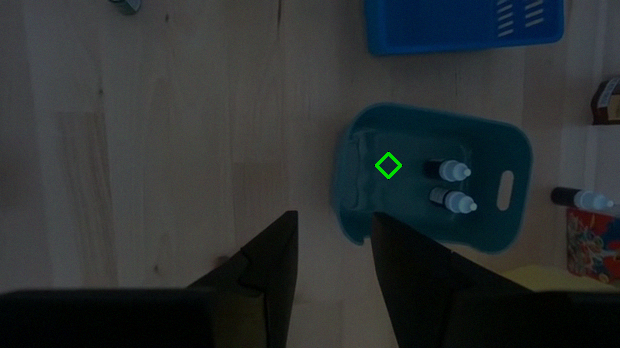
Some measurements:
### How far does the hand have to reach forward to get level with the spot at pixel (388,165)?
6.9 inches.

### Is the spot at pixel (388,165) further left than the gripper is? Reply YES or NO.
NO.

